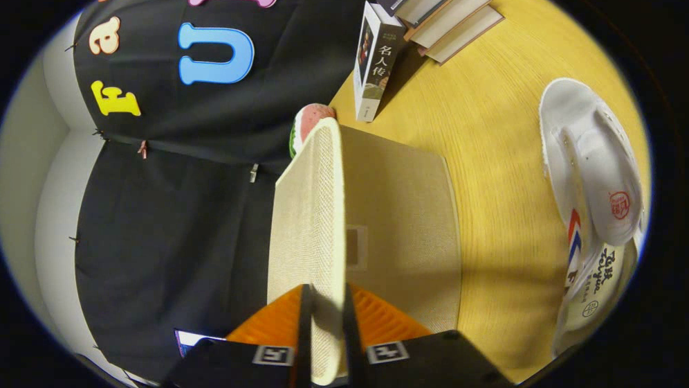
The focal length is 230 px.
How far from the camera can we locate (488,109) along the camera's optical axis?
21.9 centimetres

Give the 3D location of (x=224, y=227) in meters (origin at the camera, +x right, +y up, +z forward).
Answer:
(-0.589, -0.192, 1.000)

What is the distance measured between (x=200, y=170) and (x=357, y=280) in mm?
1161

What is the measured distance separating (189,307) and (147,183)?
0.777m

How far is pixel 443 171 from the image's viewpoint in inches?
10.53

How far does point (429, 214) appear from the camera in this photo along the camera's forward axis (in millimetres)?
224

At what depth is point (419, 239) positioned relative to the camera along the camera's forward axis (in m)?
0.205

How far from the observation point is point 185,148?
3.173 ft

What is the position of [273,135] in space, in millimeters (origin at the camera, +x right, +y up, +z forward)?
(-312, 300, 946)

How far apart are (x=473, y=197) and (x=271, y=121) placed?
85.3cm

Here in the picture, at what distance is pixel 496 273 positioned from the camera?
0.187 m

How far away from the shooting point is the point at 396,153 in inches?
9.05

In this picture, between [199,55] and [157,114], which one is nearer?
[199,55]

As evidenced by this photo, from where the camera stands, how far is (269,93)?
73.3cm

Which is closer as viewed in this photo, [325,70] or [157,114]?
[325,70]

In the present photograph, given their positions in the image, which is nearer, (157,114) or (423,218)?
(423,218)

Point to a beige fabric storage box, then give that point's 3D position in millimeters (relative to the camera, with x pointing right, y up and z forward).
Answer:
(402, 226), at (53, -33, 200)

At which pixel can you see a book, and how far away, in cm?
[375, 64], 30.7 cm

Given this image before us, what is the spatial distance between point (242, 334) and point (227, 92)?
906 mm

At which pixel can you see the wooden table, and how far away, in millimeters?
[499, 116], 205 millimeters
